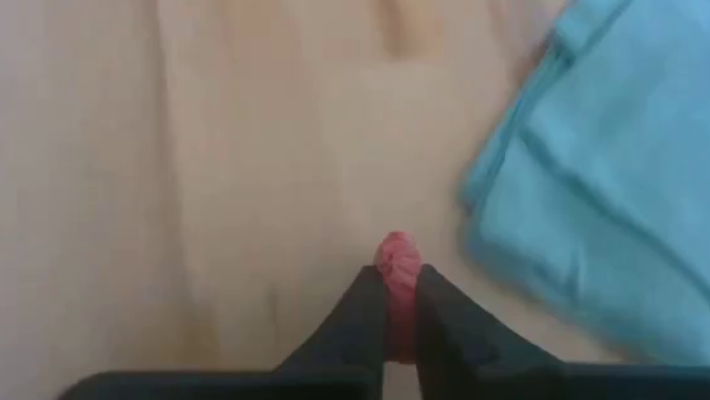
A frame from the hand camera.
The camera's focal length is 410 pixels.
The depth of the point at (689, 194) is 13.1 centimeters.
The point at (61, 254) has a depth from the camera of 10.8 centimeters.
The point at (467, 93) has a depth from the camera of 14.2 centimeters.
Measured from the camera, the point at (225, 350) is 10.7 centimeters away.
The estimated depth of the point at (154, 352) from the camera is 10.4 centimeters.
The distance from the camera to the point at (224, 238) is 11.5 centimeters.
